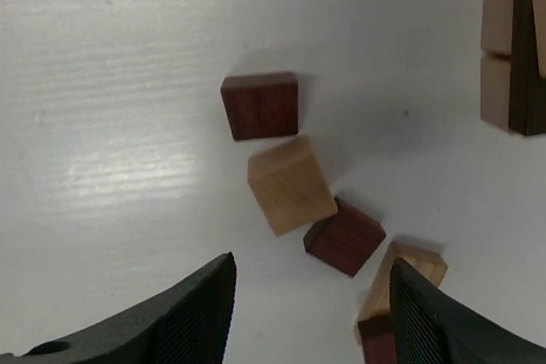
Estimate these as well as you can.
Operator: In a copy of this image mirrored left-to-right, is the tan cube at pixel (289, 186) to the right or left of the brown cube at pixel (378, 337)?
Robot: right
Operator: After a quarter turn clockwise of the image, which of the brown cube at pixel (378, 337) or the tan cube at pixel (289, 186) lies closer to the right edge?
Robot: the tan cube
Operator: Which vertical rule-of-thirds line is the brown cube at pixel (378, 337) farther from: left or right?
Robot: left
Operator: In standard image coordinates, where y grows downward, which of the tan cube at pixel (289, 186) or the dark block at pixel (261, 103) has the larger y value?
Robot: the tan cube
